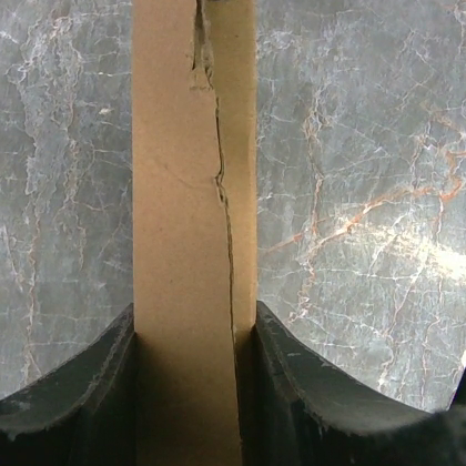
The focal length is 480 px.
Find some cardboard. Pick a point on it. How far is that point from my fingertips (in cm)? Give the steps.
Where the fingertips would meet: at (196, 312), depth ≈ 14.9 cm
Cardboard: at (193, 78), depth ≈ 10.9 cm
Forward = object depth - fingertip depth = 10.9 - 14.9 = -4.0 cm
Right of the fingertips ≈ 0.0 cm
Down from the fingertips ≈ -5.8 cm
Total distance = √(forward² + right² + down²) = √((-4.0)² + 0.0² + (-5.8)²) = 7.0 cm
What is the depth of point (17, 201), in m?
0.254
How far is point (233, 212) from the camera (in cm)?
11.2
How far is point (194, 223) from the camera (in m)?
0.111
